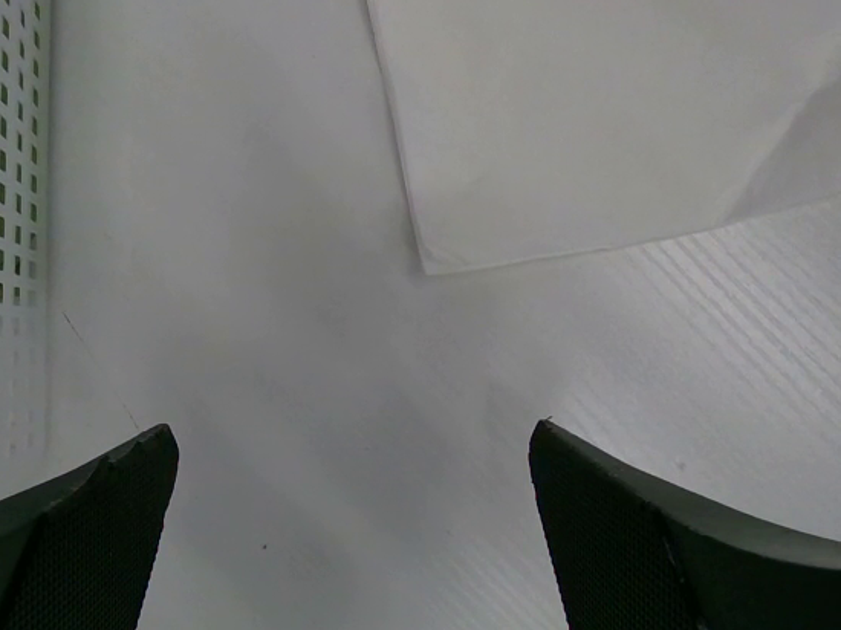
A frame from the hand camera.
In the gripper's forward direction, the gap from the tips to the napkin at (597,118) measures 11.3 cm.
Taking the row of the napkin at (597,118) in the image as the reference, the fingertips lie below it.
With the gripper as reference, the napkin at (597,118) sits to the right.
